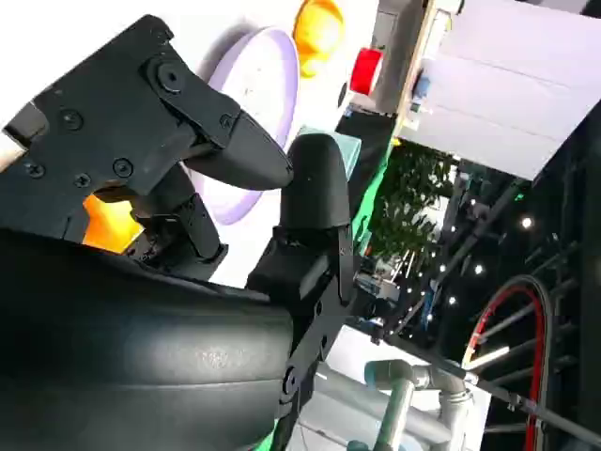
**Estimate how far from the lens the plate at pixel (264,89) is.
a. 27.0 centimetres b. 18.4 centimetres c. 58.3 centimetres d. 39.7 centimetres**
d

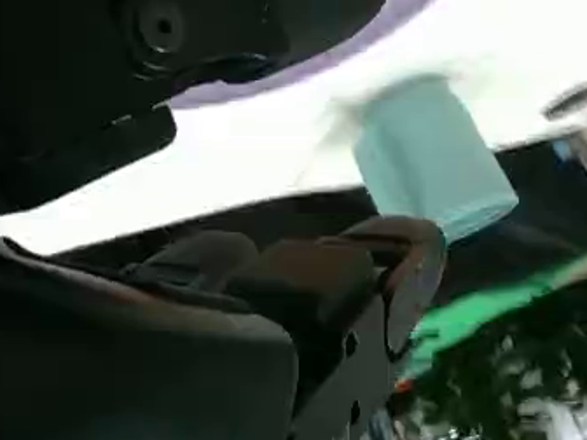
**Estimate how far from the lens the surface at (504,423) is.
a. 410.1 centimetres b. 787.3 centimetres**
a

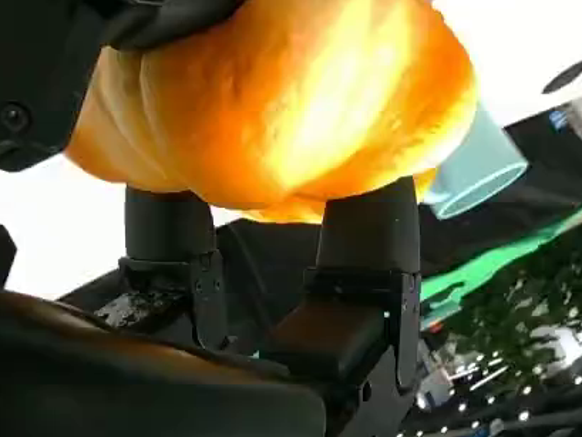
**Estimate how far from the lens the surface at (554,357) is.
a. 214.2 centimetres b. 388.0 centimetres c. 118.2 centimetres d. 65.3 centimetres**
b

